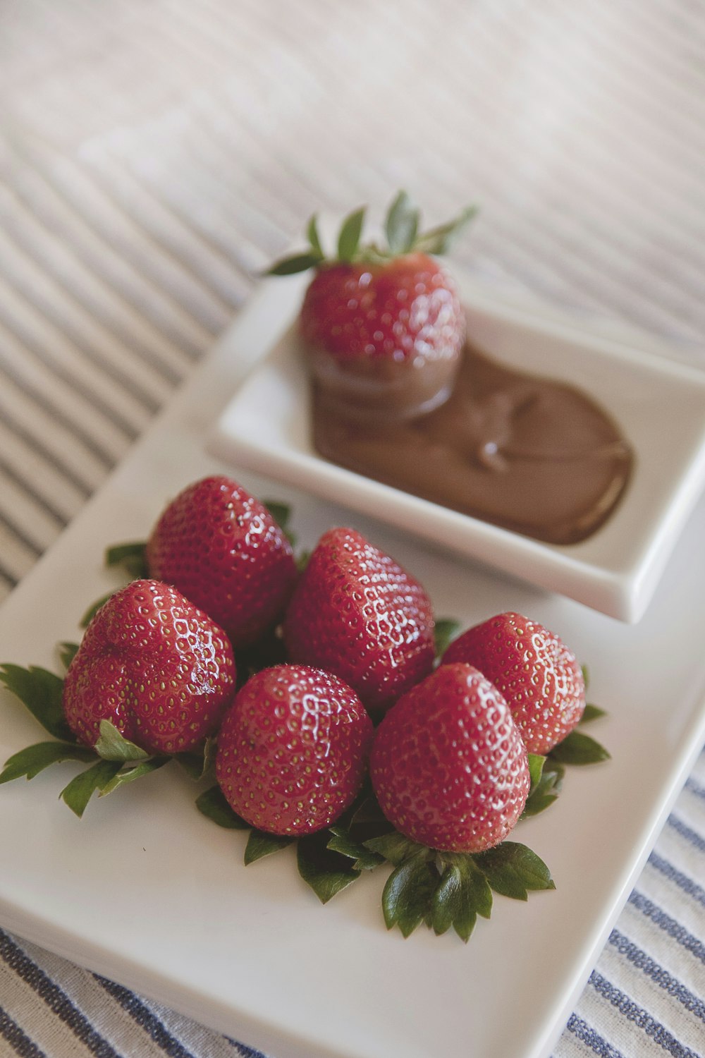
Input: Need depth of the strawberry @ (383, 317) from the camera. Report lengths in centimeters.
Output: Maybe 38.9 cm.
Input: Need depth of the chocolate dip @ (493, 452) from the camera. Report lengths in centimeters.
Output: Maybe 39.3 cm.
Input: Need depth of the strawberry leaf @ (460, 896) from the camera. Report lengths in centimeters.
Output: Maybe 30.1 cm.
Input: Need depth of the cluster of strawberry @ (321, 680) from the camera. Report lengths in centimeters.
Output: Maybe 30.2 cm.
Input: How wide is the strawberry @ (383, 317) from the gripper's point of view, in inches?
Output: The strawberry @ (383, 317): about 1.7 in.
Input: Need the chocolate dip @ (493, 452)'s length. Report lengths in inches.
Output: 3.3 in, roughly.
